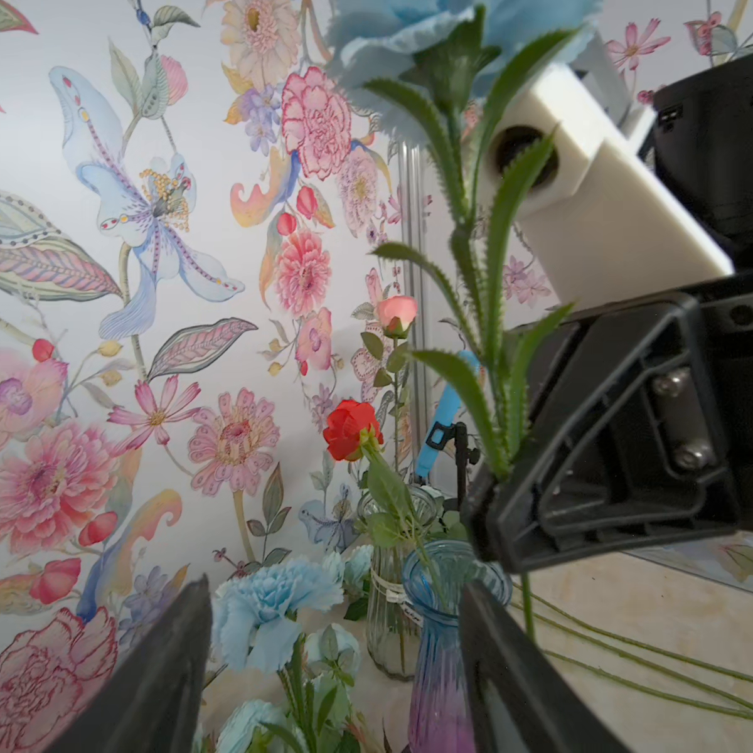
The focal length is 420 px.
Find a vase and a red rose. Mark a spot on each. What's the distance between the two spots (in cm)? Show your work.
Vase: pixel (440, 717), depth ~ 41.2 cm
Red rose: pixel (352, 421), depth ~ 51.1 cm
Offset in the image plane ~ 27.2 cm
Depth offset = 51.1 - 41.2 = 9.9 cm
Straight-line distance = sqrt(offset in the image plane**2 + depth offset**2) = sqrt(27.2**2 + 9.9**2) = 28.9 cm
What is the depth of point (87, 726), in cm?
5.9
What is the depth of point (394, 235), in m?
0.84
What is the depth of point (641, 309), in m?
0.12
